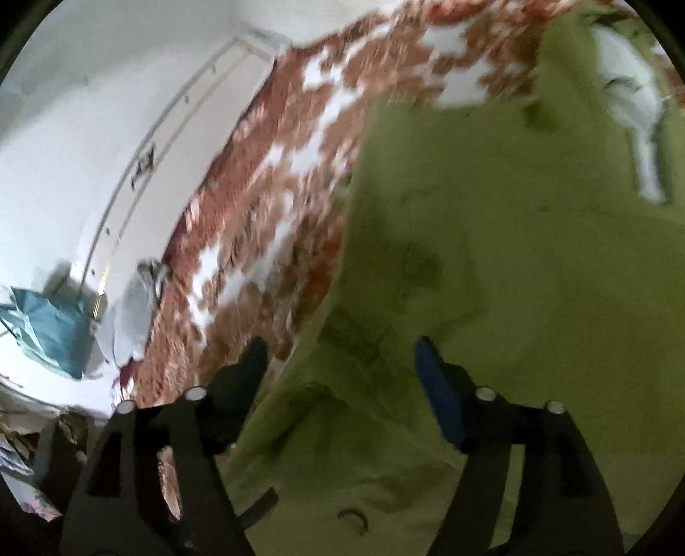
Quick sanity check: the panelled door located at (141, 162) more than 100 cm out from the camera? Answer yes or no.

no

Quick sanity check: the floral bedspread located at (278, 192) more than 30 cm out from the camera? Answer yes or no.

yes

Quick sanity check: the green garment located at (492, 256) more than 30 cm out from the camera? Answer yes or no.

no

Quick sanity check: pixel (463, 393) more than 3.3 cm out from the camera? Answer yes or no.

yes

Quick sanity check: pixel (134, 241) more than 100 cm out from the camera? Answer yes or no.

no

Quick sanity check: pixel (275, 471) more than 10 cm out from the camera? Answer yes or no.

yes

